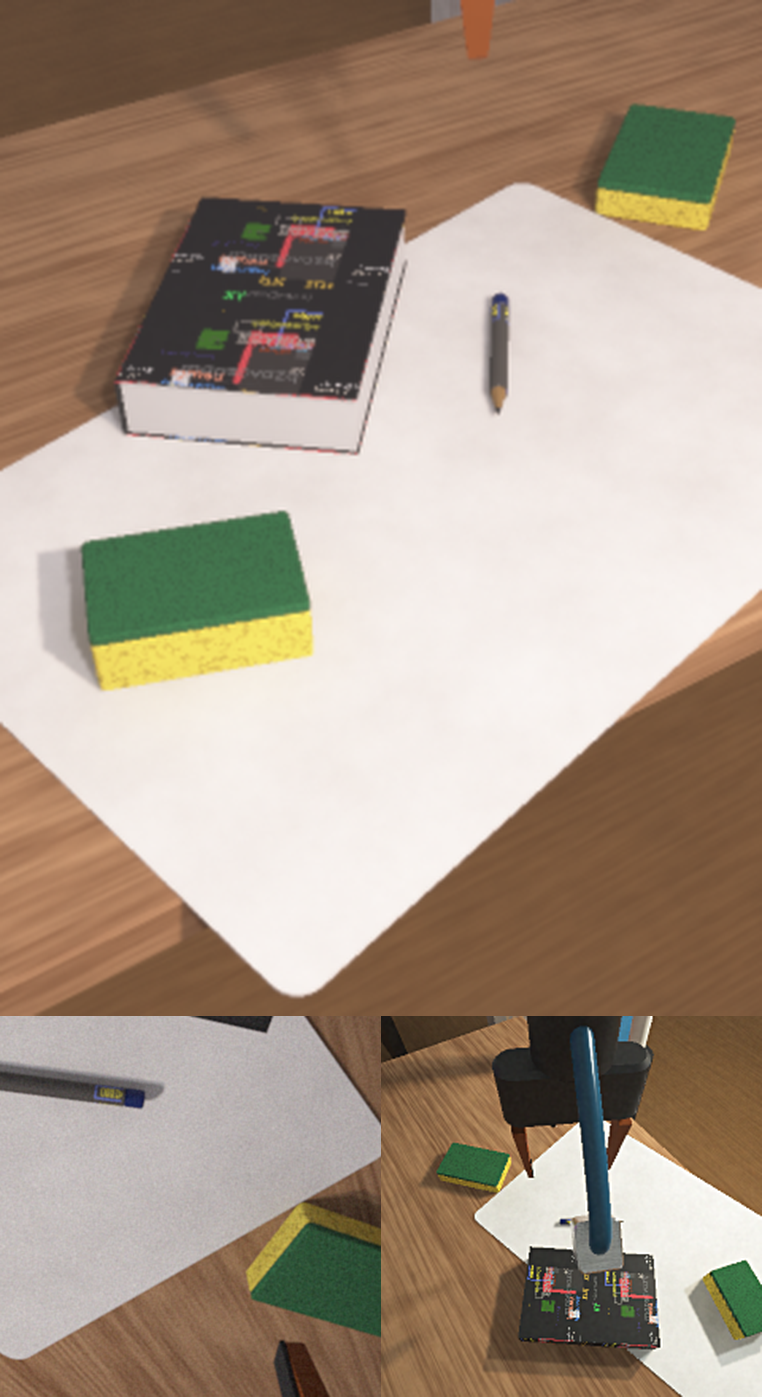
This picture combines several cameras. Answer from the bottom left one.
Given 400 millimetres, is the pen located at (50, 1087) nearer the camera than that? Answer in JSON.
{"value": true}
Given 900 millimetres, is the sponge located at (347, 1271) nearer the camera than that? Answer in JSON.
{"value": true}
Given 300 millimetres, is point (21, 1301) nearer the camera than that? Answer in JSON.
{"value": false}
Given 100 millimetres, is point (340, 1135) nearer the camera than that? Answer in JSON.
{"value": false}
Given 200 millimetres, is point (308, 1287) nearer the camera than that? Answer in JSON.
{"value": false}
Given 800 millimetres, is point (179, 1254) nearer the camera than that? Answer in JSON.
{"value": true}
